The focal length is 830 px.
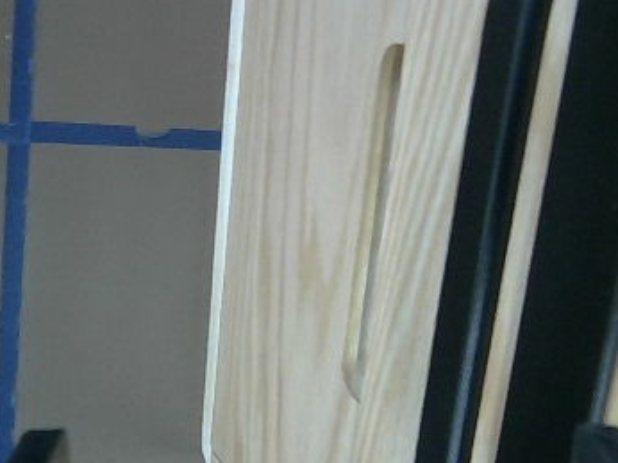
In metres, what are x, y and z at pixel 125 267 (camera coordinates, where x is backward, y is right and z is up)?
(-0.391, -0.088, -0.017)

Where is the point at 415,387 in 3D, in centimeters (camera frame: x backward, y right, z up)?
(-26.1, 3.3, -4.9)

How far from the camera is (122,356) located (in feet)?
1.31

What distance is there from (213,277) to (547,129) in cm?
24.0

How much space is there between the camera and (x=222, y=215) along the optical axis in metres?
0.40

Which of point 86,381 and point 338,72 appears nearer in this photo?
point 338,72

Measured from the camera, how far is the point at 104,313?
391 mm

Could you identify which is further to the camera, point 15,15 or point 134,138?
point 134,138

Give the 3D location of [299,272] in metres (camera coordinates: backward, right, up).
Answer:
(-0.335, -0.004, -0.017)

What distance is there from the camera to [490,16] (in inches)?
6.55

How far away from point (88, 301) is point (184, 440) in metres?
0.09

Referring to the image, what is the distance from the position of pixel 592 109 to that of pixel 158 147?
243 millimetres

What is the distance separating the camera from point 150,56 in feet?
1.23

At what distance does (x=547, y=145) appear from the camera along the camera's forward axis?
0.651ft

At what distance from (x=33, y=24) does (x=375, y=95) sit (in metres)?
0.16

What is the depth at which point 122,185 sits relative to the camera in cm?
38.2

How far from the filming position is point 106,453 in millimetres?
407

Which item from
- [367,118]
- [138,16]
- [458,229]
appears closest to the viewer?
[458,229]

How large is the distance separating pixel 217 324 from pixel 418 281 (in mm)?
174

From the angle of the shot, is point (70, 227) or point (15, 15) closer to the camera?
point (15, 15)

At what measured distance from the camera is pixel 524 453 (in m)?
0.20

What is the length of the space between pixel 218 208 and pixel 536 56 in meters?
0.26

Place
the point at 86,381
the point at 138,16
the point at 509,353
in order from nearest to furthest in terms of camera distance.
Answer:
the point at 509,353 < the point at 138,16 < the point at 86,381
